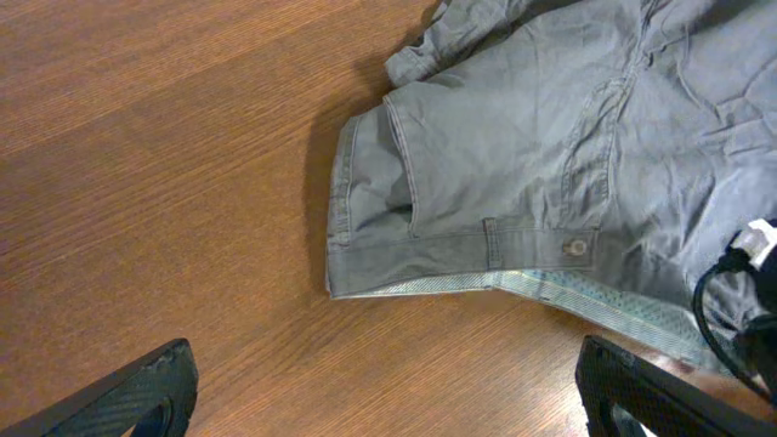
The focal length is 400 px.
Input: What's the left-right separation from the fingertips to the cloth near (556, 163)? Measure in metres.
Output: right: 0.16 meters
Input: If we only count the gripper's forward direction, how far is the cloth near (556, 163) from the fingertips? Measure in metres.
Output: roughly 0.29 meters
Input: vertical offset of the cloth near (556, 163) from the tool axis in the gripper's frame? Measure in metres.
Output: down: 0.05 meters
